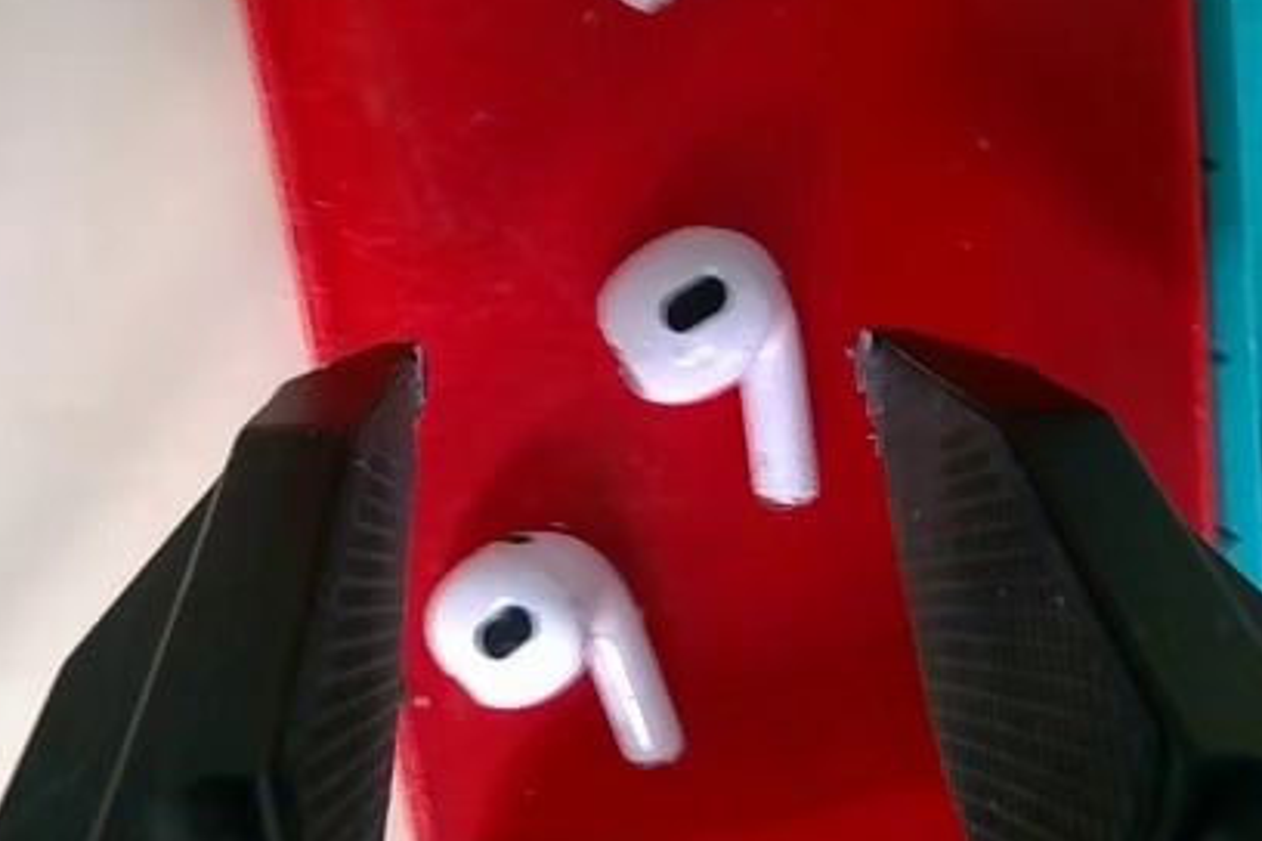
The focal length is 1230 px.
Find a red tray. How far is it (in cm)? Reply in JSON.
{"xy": [920, 72], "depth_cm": 12.4}
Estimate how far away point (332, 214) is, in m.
0.12
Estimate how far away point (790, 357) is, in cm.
12.3
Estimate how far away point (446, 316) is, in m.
0.12
